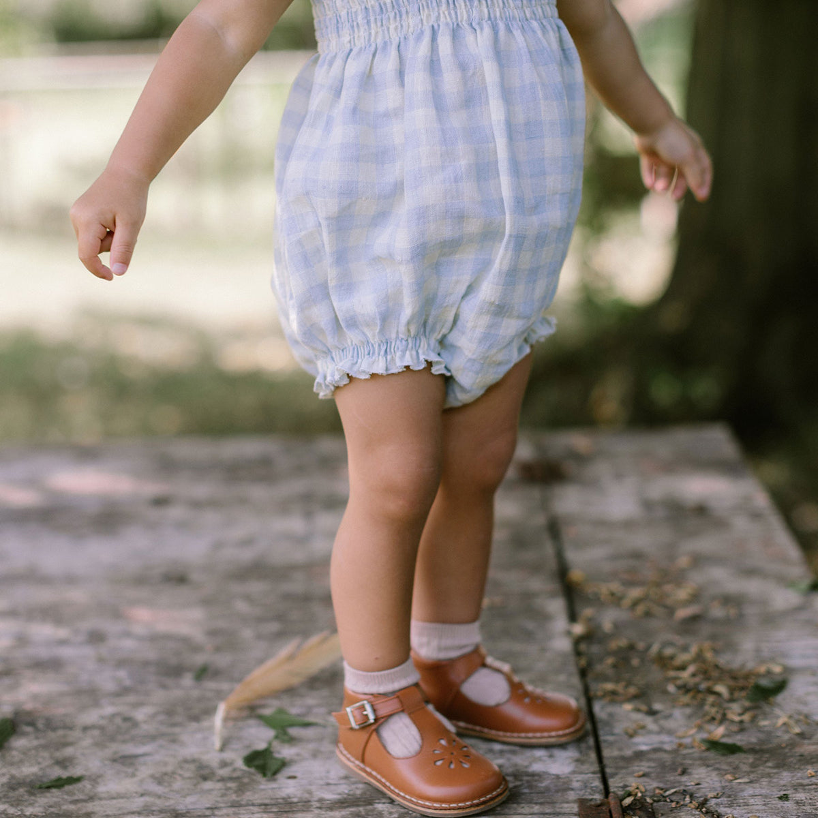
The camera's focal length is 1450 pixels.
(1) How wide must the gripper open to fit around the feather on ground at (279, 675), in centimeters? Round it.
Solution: About 3 cm
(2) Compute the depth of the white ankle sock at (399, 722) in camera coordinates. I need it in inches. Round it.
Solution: About 42 in
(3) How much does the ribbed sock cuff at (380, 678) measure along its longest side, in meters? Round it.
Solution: About 0.06 m
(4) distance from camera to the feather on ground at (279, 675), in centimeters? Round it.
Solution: About 117 cm
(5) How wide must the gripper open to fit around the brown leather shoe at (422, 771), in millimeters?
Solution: About 65 mm
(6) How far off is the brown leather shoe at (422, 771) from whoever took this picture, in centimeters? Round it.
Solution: About 103 cm
